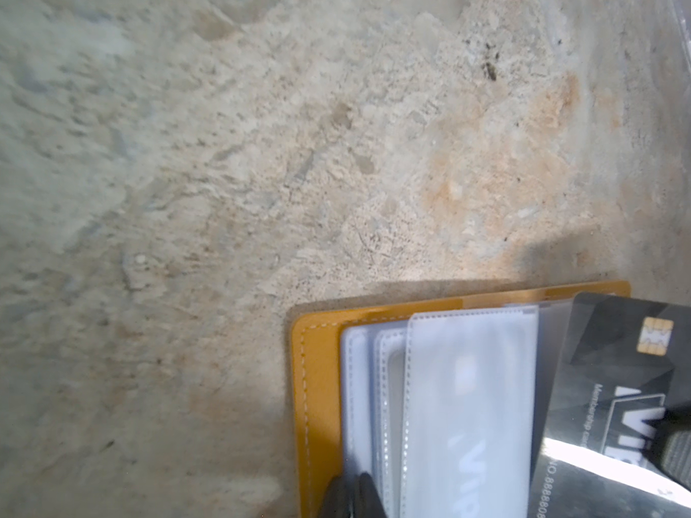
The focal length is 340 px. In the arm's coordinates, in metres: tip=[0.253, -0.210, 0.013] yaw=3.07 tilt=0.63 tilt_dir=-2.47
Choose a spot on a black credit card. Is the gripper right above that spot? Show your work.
Black credit card: pixel (606, 373)
Going straight down, the gripper lands at: (349, 482)
Offset right in the picture ≈ 0.090 m
Offset up in the picture ≈ 0.022 m
Picture right, in the arm's axes = (cos(yaw), sin(yaw)) = (cos(3.07), sin(3.07)) = (-0.997, 0.072)
Picture up, in the arm's axes = (-sin(yaw), cos(yaw)) = (-0.072, -0.997)
Move = offset right * picture right + offset up * picture up = 0.090 * (-0.997, 0.072) + 0.022 * (-0.072, -0.997) = (-0.091, -0.015) m
New position = tip + move = (0.253, -0.210) + (-0.091, -0.015) = (0.162, -0.225) m
Distance to move = sqrt((-0.091)^2 + (-0.015)^2) = 0.092 m
Lined up (within 0.02 m)? 0.092 >= 0.02, so no
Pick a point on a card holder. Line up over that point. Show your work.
Card holder: pixel (320, 395)
Going straight down, the gripper lands at: (349, 482)
Offset right in the picture ≈ -0.010 m
Offset up in the picture ≈ 0.025 m
Picture right, in the arm's axes = (cos(yaw), sin(yaw)) = (cos(3.07), sin(3.07)) = (-0.997, 0.072)
Picture up, in the arm's axes = (-sin(yaw), cos(yaw)) = (-0.072, -0.997)
Move = offset right * picture right + offset up * picture up = -0.010 * (-0.997, 0.072) + 0.025 * (-0.072, -0.997) = (0.008, -0.026) m
New position = tip + move = (0.253, -0.210) + (0.008, -0.026) = (0.261, -0.236) m
Distance to move = sqrt(0.008^2 + (-0.026)^2) = 0.027 m
Lined up before moving (within 0.02 m)? 0.027 >= 0.02, so no
